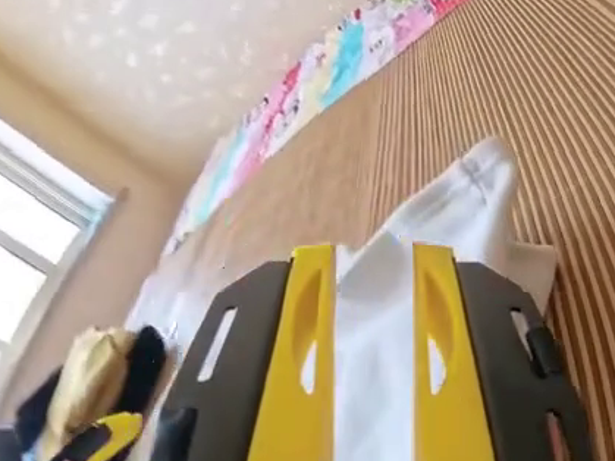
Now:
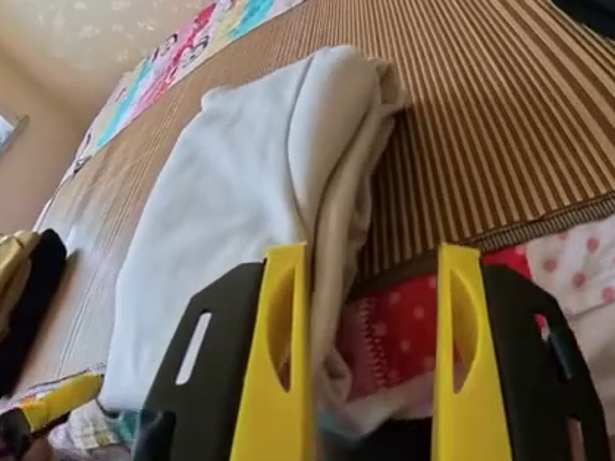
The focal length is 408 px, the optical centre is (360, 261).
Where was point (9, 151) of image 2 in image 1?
[111, 224]
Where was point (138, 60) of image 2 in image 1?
[231, 127]
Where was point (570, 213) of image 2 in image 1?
out of view
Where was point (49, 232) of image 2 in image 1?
[146, 329]
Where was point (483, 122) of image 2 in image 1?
out of view
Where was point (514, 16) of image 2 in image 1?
out of view
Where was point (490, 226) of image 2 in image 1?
out of view
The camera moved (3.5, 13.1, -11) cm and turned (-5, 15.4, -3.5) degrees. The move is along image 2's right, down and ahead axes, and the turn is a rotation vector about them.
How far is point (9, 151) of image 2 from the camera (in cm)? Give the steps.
Same point in image 1: (111, 224)
Lens distortion: too large to triangulate
Depth ≈ 172.4 cm
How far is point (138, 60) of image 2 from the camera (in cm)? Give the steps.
Same point in image 1: (231, 127)
Lens distortion: too large to triangulate
Depth ≈ 197.0 cm
